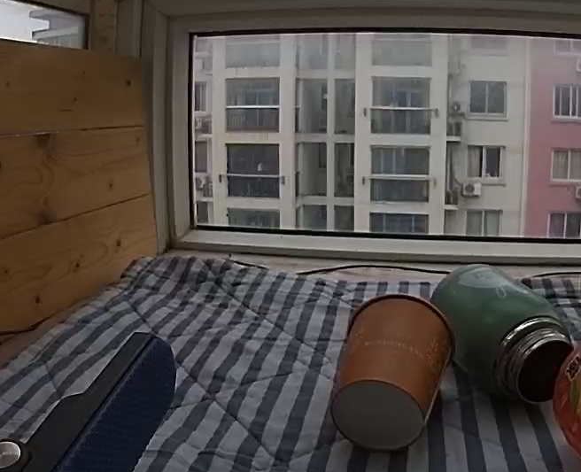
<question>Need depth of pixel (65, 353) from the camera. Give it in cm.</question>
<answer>41.7 cm.</answer>
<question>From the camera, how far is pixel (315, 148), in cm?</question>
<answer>76.0 cm.</answer>
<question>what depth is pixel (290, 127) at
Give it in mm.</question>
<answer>762 mm.</answer>
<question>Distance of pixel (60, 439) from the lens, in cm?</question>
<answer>7.9 cm.</answer>
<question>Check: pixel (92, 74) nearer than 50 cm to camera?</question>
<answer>No.</answer>
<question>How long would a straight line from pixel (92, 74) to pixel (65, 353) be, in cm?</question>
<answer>33.8 cm.</answer>
